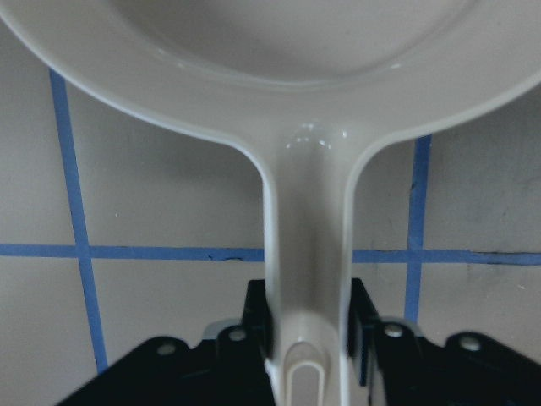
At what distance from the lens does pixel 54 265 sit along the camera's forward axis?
29.4 centimetres

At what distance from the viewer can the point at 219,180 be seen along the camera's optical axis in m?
0.269

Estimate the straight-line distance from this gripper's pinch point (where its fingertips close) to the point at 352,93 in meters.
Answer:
0.086

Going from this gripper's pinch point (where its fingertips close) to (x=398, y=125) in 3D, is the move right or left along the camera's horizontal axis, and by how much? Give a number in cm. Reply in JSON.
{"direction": "right", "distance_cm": 2.9}

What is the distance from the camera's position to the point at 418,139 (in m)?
0.255

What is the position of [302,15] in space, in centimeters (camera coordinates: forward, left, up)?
(16.7, -1.1, 7.9)

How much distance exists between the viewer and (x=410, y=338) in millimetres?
106

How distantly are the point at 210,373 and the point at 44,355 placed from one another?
0.302 m

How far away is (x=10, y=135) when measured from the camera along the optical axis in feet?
0.885

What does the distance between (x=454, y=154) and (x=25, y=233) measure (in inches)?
12.04

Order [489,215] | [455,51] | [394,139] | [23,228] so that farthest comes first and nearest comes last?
1. [23,228]
2. [489,215]
3. [455,51]
4. [394,139]

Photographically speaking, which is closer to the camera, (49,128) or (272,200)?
(272,200)

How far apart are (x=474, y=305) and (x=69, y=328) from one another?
307 millimetres

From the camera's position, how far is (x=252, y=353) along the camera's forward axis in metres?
0.100

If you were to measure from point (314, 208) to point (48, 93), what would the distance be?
216mm

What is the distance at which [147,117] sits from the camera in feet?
0.413

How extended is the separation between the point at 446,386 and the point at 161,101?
0.120m

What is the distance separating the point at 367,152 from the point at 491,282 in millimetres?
207

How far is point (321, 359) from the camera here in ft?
0.456

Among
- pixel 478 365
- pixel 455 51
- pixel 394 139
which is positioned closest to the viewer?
pixel 478 365

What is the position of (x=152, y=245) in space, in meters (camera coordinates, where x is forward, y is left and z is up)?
(0.285, 0.090, -0.031)

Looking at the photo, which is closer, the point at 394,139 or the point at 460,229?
the point at 394,139

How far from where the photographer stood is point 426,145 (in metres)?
0.256

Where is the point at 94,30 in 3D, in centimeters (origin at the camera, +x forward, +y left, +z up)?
(14.2, 6.6, 6.2)

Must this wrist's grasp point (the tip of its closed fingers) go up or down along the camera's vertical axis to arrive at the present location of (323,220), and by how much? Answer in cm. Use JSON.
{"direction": "up", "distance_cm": 3.2}

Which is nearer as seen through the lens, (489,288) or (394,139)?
(394,139)

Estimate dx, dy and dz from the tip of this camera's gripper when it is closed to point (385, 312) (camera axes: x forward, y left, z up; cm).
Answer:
(13.0, -6.8, -4.2)
